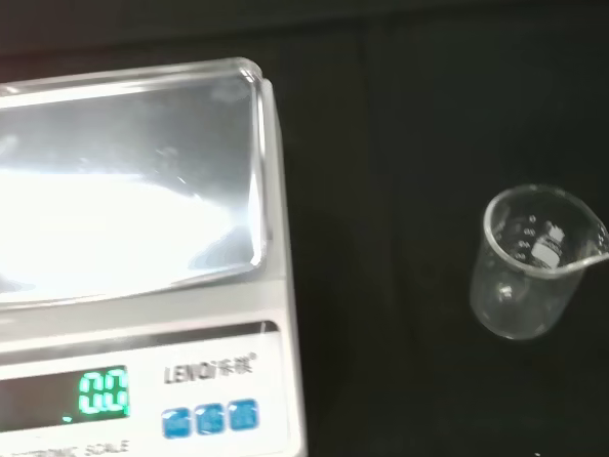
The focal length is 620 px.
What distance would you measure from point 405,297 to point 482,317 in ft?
0.147

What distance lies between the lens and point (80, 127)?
37.1cm

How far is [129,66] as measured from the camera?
502mm

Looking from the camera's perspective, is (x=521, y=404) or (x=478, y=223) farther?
(x=478, y=223)

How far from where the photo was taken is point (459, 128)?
0.442 m

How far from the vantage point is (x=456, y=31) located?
503 millimetres

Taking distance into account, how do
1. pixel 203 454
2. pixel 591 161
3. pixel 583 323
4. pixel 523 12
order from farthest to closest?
pixel 523 12 → pixel 591 161 → pixel 583 323 → pixel 203 454

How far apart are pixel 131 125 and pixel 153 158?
31mm

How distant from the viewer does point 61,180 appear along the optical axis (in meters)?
0.349

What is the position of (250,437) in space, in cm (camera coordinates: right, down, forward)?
(-2.5, 9.8, 29.6)

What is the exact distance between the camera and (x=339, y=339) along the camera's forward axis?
13.94 inches

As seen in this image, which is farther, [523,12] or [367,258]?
[523,12]

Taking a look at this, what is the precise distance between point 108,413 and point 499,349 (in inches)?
8.12

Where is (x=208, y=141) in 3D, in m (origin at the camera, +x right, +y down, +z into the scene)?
(-0.055, -0.049, 0.356)

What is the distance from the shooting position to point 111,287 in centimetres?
31.0

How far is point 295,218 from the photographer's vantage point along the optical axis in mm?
405

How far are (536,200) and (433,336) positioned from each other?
0.095 metres

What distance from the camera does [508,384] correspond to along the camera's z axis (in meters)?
0.334

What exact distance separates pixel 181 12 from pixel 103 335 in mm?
331

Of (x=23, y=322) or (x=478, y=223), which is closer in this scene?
(x=23, y=322)

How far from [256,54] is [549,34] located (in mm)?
230

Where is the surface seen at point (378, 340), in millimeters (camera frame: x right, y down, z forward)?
(42, 63, 353)

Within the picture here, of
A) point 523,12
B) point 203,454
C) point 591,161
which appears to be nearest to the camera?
point 203,454
